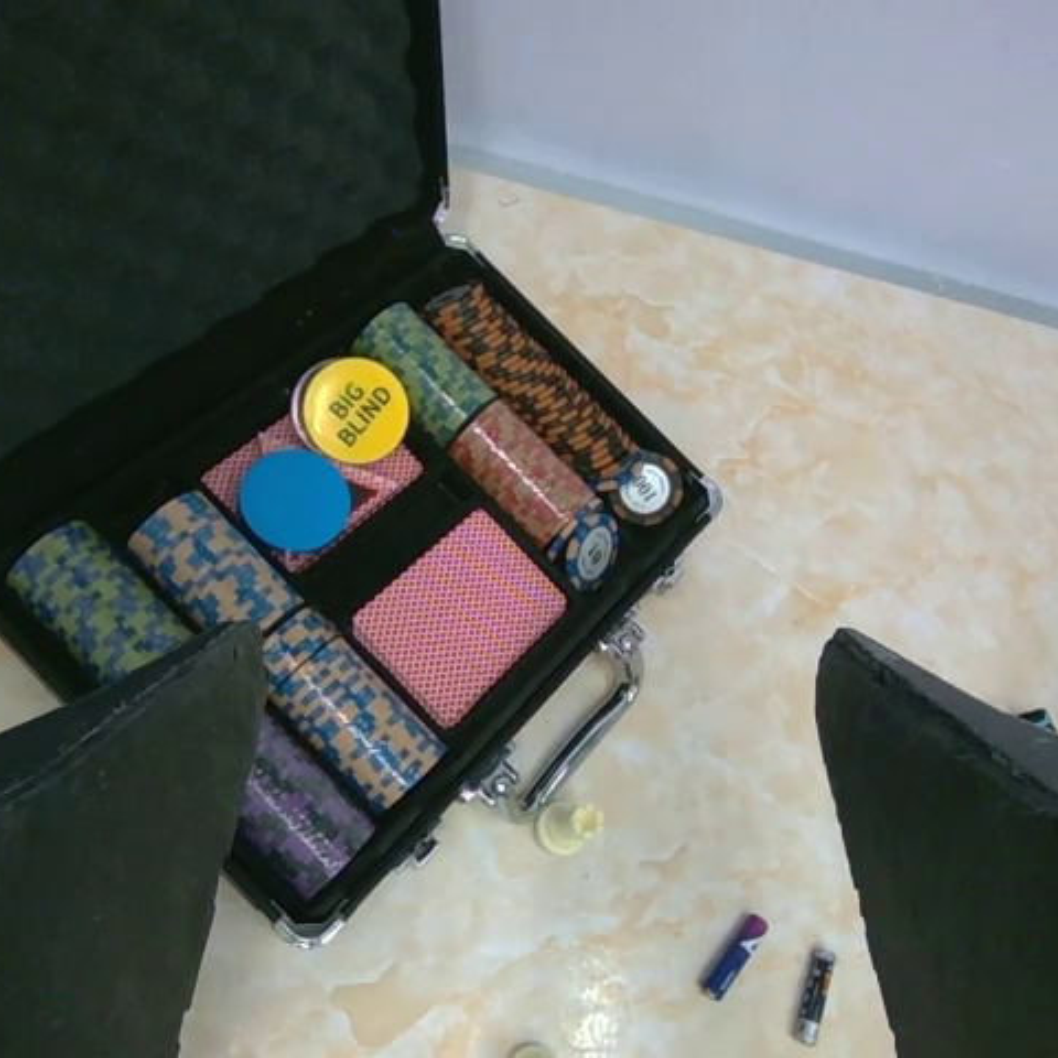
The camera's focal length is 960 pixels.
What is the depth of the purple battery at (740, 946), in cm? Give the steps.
Actual size ≈ 4.3 cm
Edges: (709, 994), (760, 917)
Size in pixels = √((760 - 709)² + (994 - 917)²) = 92 px
Distance from the camera = focal length × actual size / size in pixels = 960 × 4.3 / 92 = 44.9 cm
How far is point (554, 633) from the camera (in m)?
0.450
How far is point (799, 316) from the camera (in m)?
0.630
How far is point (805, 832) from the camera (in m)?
0.487
